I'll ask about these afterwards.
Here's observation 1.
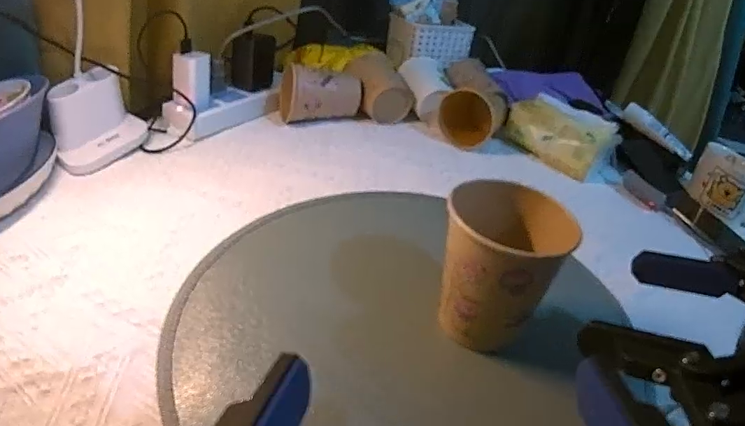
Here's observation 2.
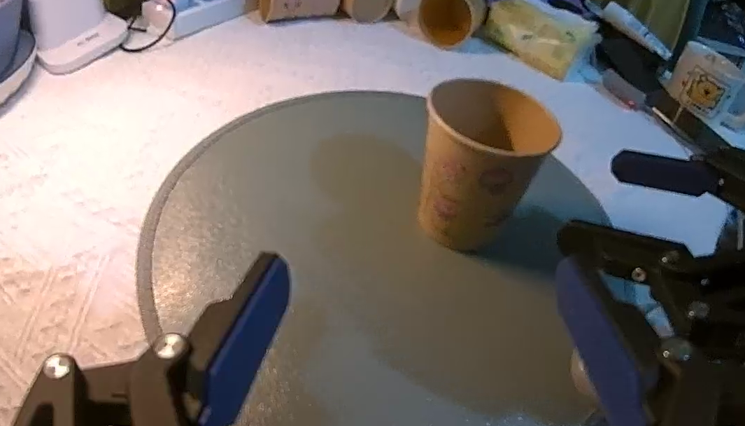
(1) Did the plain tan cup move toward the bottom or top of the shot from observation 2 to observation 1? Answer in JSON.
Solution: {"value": "bottom"}
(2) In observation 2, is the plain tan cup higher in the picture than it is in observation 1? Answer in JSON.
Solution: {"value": "yes"}
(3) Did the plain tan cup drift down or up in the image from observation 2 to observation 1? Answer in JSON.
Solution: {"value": "down"}
